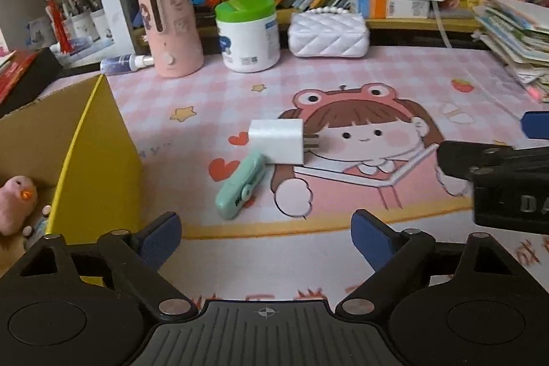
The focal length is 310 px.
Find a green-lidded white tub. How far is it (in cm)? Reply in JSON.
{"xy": [248, 35], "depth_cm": 44.0}
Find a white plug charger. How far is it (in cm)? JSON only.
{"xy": [278, 142], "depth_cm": 30.0}
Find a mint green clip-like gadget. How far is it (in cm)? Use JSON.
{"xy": [240, 186], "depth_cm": 27.3}
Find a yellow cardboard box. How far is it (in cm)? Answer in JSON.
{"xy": [99, 169], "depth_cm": 21.2}
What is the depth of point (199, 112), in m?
0.413
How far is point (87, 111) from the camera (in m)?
0.212
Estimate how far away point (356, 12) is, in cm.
53.8
